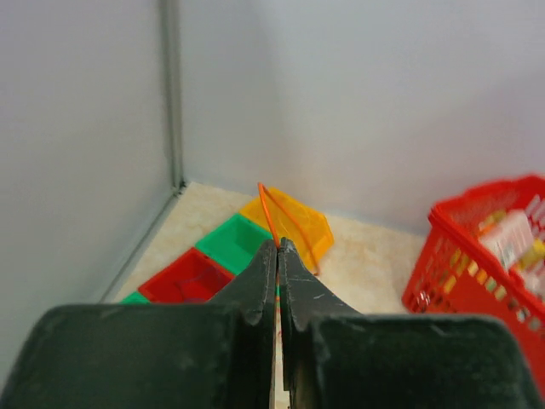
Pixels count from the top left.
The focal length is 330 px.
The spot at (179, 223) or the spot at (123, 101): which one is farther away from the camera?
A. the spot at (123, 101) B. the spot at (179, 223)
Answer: B
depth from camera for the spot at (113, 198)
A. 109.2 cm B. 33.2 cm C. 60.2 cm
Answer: C
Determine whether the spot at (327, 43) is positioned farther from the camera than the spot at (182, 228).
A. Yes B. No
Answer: B
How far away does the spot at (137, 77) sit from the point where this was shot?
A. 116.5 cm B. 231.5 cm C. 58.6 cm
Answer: C
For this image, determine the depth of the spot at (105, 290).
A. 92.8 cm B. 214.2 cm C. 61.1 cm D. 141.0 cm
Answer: C
